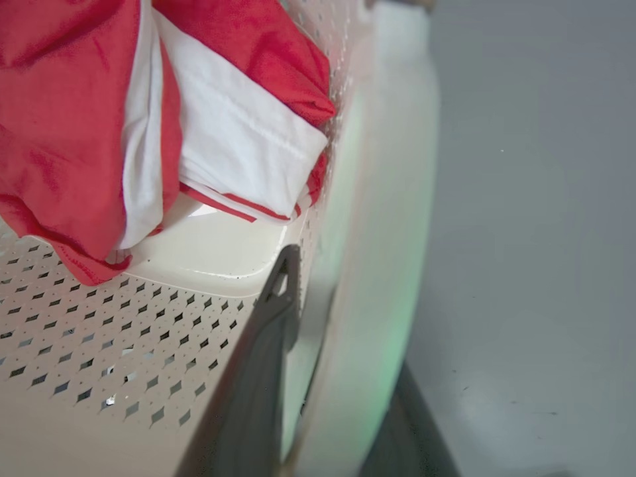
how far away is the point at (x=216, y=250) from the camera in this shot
25.6 centimeters
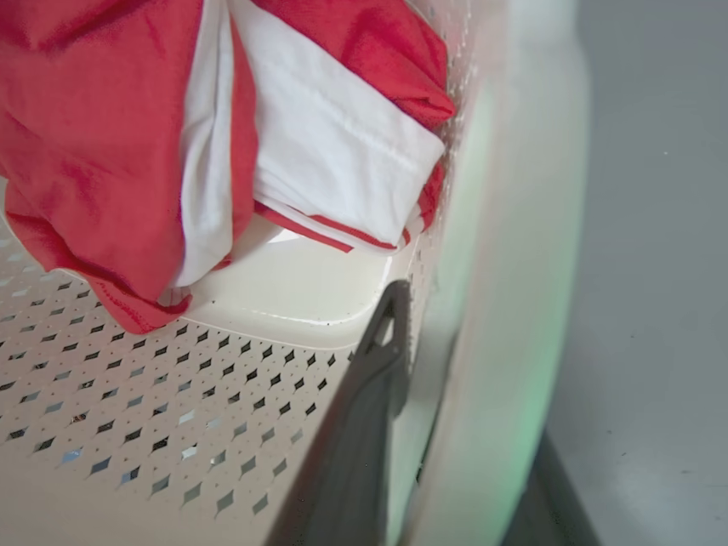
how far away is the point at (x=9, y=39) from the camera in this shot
17.2 centimeters
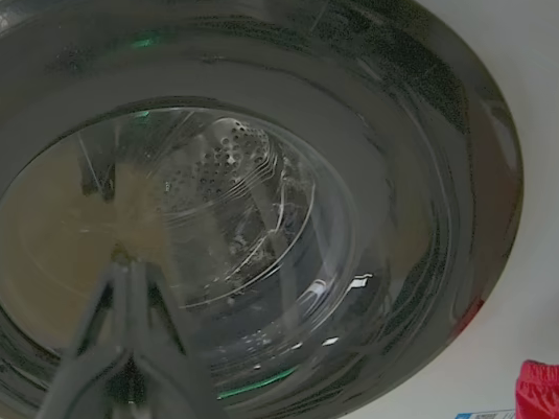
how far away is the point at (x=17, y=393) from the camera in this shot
43.9 centimeters
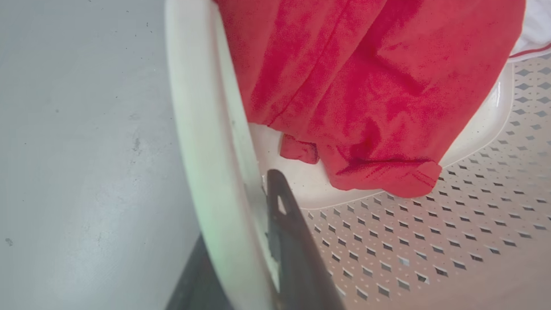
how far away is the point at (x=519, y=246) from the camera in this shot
20.2 centimeters
